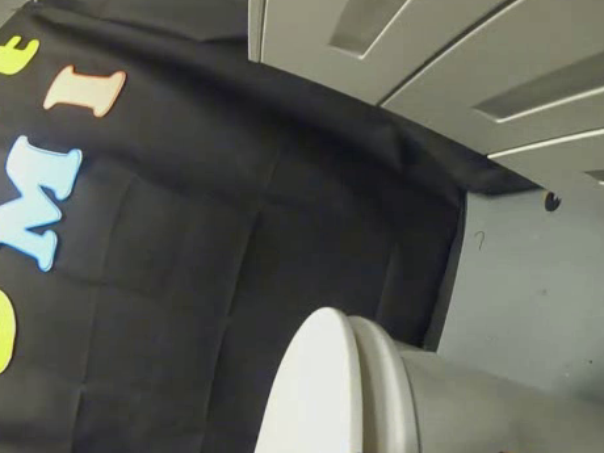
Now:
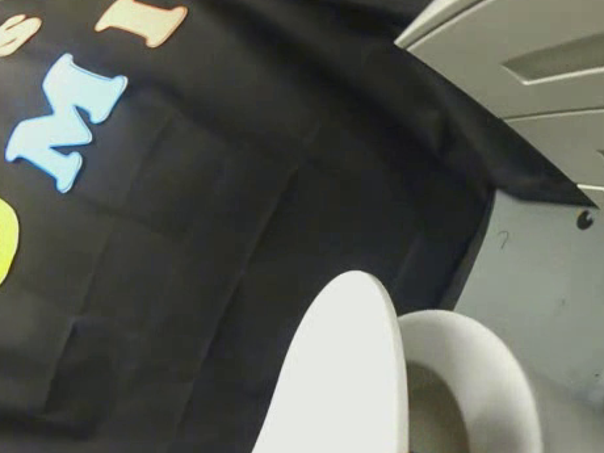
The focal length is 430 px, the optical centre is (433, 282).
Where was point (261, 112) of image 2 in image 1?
[214, 160]
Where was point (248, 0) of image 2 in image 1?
[178, 55]
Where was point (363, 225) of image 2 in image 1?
[337, 254]
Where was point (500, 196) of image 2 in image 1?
[471, 197]
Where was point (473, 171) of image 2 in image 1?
[438, 178]
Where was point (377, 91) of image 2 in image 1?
[321, 119]
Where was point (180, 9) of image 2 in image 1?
[118, 75]
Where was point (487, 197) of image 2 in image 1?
[459, 202]
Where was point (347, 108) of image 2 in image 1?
[296, 141]
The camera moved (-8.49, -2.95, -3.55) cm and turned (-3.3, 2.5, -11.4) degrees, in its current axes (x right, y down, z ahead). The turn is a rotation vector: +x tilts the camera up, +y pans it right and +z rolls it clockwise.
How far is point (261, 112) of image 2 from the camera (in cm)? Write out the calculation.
Match in image 1: (214, 160)
Lens distortion: too large to triangulate
Depth: about 98.9 cm
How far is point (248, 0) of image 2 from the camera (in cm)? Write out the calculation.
Match in image 1: (178, 55)
Lens distortion: too large to triangulate
Depth: about 84.7 cm
